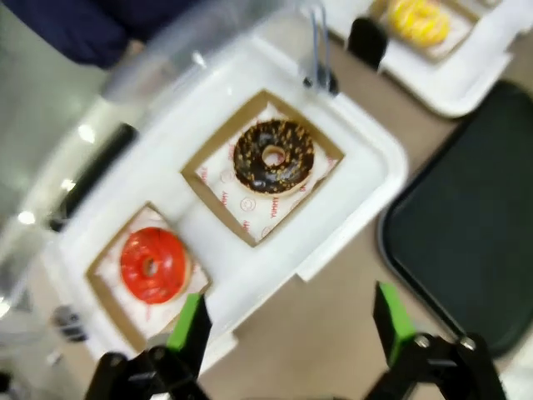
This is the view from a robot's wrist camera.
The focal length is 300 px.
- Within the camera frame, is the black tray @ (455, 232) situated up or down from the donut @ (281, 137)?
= down
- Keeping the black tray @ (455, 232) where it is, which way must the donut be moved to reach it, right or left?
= right
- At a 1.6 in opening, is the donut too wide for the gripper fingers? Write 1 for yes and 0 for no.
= 1
